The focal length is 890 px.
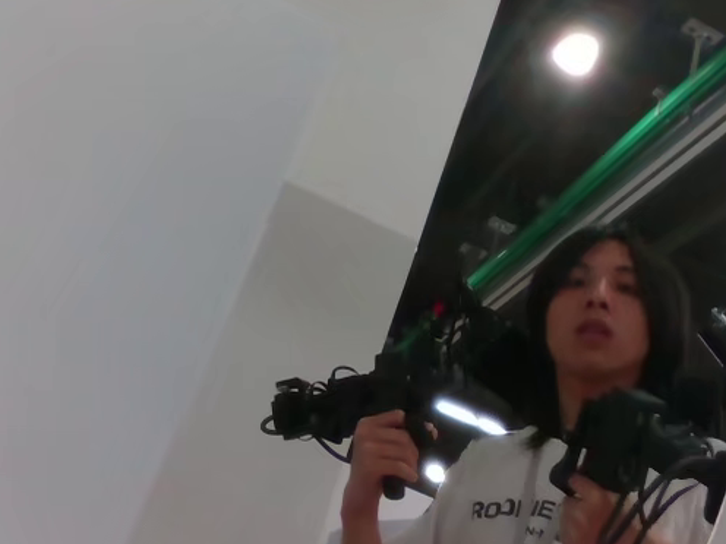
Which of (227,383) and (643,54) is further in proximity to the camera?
(643,54)

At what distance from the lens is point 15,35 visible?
30.17 inches

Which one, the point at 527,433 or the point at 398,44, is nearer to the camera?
the point at 527,433

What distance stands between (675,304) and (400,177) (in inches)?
30.46

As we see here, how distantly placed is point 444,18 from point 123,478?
4.869ft

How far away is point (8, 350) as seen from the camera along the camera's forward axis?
2.290ft

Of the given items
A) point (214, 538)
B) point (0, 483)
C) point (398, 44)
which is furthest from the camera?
point (398, 44)

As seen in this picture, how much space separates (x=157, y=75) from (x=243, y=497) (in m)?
0.837

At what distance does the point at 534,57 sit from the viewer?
130.03 inches

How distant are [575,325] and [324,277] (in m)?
0.623

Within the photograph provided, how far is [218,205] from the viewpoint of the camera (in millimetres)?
804

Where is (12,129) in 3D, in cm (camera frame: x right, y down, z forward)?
(-28.9, -11.8, 74.4)

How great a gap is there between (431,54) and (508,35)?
147.7 centimetres

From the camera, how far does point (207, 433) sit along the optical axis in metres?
1.451

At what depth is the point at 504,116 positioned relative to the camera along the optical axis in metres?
3.543

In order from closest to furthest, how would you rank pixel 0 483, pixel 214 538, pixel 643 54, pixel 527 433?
pixel 0 483 → pixel 527 433 → pixel 214 538 → pixel 643 54

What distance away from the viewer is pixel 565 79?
3.305m

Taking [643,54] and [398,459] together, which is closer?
[398,459]

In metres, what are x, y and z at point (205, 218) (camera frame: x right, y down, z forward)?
(-0.140, -0.048, 0.796)

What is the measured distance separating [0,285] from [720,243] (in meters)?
3.200

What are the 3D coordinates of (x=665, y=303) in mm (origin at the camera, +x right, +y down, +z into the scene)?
(378, 40, 1122)

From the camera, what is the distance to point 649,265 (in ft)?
3.726

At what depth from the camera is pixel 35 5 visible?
78.2 cm
